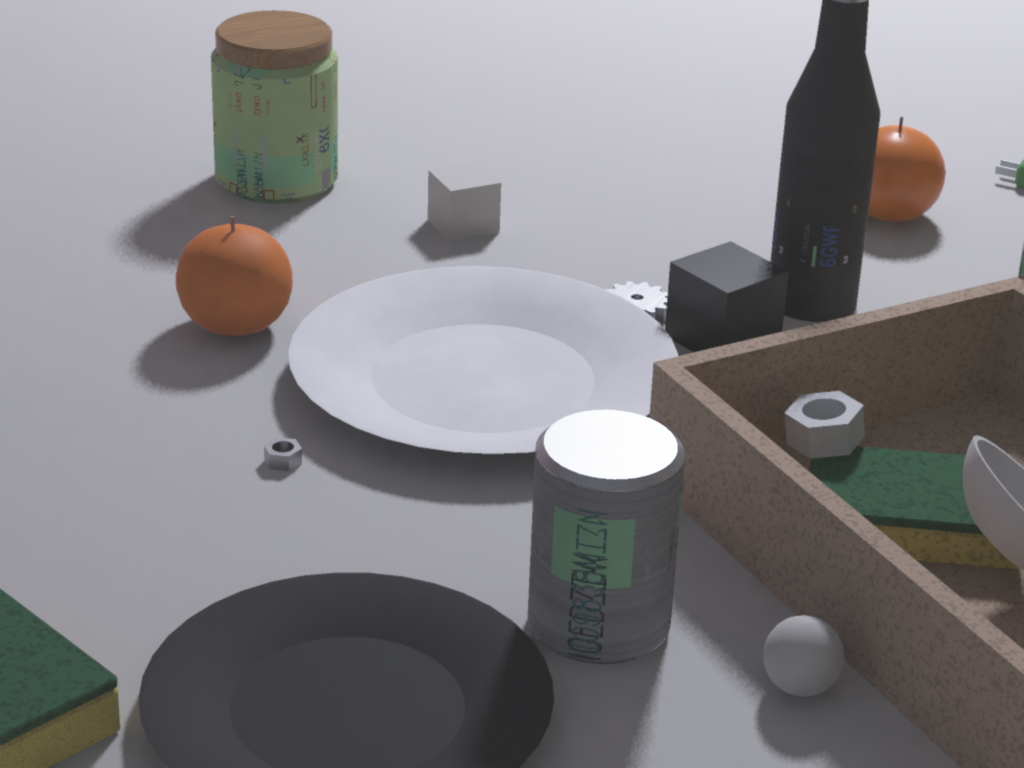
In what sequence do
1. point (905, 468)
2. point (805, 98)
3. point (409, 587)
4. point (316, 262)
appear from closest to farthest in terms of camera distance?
point (409, 587) → point (905, 468) → point (805, 98) → point (316, 262)

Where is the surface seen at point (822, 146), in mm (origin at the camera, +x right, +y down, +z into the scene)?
(195, -150, 1394)

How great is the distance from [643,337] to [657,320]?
59mm

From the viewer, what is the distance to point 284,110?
1.545 metres

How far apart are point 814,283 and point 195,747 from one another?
583 millimetres

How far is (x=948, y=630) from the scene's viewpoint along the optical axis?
1.042 meters

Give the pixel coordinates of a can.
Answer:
[604,535]

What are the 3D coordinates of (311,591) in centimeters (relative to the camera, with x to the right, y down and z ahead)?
(-10.4, 10.7, 114.3)

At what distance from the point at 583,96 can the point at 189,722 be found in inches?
33.82

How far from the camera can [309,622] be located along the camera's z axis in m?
1.127

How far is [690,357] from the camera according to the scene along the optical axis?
124.8 centimetres

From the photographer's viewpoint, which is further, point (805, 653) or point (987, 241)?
point (987, 241)

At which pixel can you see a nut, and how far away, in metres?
[824,424], 1.234 metres

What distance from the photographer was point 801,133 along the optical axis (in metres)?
1.398

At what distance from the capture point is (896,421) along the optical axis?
4.387 feet

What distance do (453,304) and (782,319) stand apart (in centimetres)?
21.2

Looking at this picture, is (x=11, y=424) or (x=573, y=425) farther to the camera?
(x=11, y=424)

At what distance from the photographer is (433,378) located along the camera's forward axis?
4.467 ft

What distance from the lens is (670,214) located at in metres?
1.592
